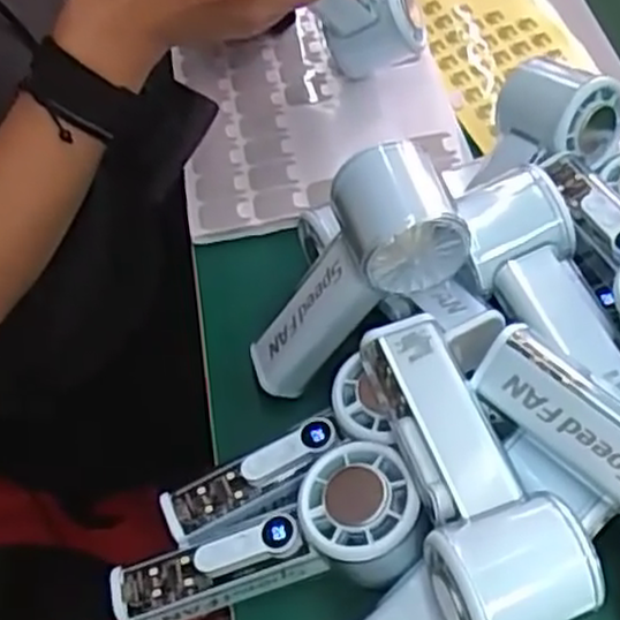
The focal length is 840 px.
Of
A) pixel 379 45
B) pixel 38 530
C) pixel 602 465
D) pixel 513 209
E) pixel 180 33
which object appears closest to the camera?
pixel 602 465

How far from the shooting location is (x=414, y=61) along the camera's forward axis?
0.639 m

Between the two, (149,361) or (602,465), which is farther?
(149,361)

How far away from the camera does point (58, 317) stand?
62.8 centimetres

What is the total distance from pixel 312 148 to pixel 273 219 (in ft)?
0.252

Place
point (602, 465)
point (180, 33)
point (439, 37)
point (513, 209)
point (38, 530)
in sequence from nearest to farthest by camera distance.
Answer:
point (602, 465) → point (513, 209) → point (180, 33) → point (439, 37) → point (38, 530)

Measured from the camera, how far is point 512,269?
43.0 cm

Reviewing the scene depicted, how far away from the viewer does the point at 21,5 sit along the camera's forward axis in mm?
545

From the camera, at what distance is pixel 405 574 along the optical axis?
39.4 cm

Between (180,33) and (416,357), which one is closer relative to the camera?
(416,357)

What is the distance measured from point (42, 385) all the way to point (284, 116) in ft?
0.912

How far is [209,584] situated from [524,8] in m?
0.498

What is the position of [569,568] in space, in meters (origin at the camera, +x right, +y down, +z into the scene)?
(0.107, 0.106, 0.332)

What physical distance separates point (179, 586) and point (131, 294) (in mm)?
262

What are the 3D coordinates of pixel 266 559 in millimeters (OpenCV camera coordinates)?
(-20, 117, 391)

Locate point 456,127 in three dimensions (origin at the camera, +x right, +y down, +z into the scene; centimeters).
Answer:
(10.6, -13.0, 59.9)

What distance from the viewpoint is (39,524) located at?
0.849 metres

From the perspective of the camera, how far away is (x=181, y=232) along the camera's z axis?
56.3 centimetres

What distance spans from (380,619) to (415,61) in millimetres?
424

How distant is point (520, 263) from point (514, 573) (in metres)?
0.168

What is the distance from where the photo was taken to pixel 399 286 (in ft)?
1.377

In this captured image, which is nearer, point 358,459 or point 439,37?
point 358,459

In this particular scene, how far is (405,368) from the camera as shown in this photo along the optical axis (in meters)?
0.386
